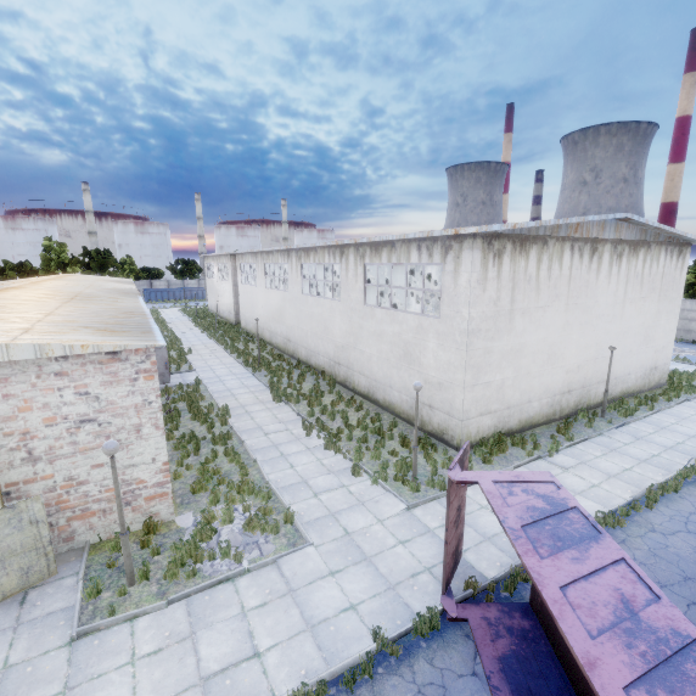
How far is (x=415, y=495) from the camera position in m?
11.9

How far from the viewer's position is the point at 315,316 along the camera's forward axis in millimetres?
24746

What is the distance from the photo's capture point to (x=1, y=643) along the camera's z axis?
7.48 meters

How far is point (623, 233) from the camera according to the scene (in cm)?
1722

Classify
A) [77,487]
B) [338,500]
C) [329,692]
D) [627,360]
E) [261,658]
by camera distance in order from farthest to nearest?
1. [627,360]
2. [338,500]
3. [77,487]
4. [261,658]
5. [329,692]

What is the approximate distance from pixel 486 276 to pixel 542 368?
5342mm

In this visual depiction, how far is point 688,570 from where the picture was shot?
8.90 m

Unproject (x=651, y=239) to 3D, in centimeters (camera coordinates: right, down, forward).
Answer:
(1462, -523, 1849)

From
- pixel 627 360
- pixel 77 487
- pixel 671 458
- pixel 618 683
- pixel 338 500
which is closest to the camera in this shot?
pixel 618 683

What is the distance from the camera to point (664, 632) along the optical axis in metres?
4.09

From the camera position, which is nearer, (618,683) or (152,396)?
(618,683)

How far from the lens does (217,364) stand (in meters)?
27.8

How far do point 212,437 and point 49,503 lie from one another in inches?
243

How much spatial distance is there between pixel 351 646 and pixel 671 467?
1285cm

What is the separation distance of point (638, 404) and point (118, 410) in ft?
73.0

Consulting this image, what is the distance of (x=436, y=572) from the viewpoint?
8.97m

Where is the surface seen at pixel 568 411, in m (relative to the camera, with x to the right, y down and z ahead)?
(10.20, 2.95, 17.74)

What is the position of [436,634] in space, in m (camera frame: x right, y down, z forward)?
(1.71, 5.55, 7.47)

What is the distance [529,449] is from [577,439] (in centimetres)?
216

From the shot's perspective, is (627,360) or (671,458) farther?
(627,360)

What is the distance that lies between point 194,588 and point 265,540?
201 cm

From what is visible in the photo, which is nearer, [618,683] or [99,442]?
[618,683]

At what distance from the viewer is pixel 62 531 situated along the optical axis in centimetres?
973
